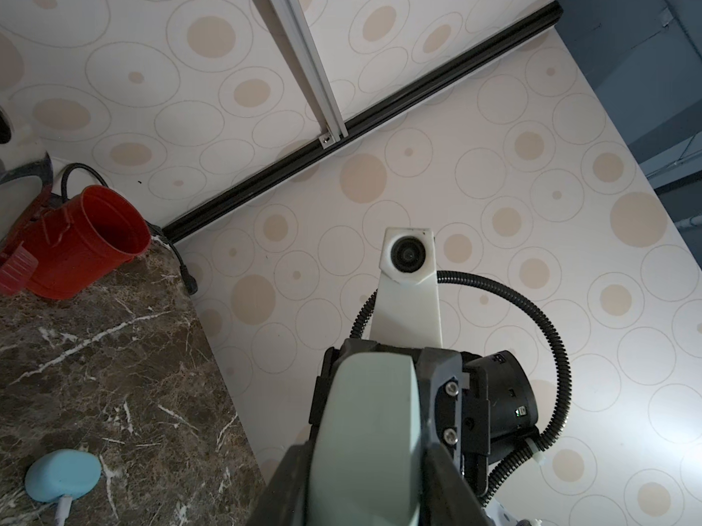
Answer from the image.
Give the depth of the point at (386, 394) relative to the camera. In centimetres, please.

8.5

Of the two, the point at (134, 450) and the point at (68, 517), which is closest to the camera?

point at (68, 517)

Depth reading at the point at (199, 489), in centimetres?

50.7

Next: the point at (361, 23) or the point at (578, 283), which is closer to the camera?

point at (361, 23)

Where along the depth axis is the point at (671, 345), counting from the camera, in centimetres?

61.0

